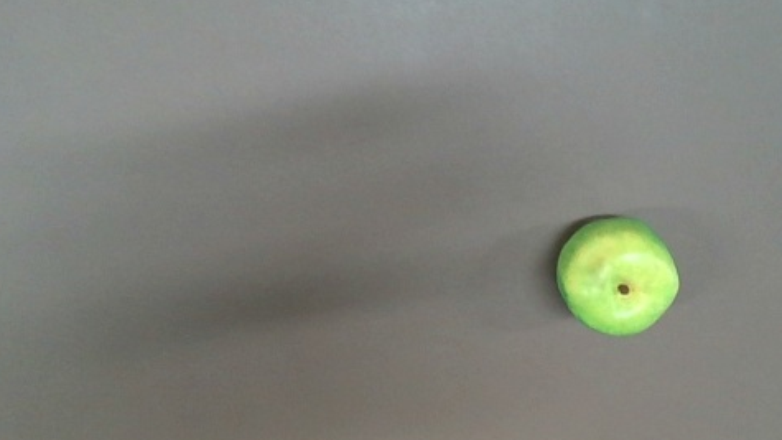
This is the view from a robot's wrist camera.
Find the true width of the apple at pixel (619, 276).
Maybe 83 millimetres.
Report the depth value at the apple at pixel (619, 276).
The camera is 426 millimetres from the apple at pixel (619, 276).
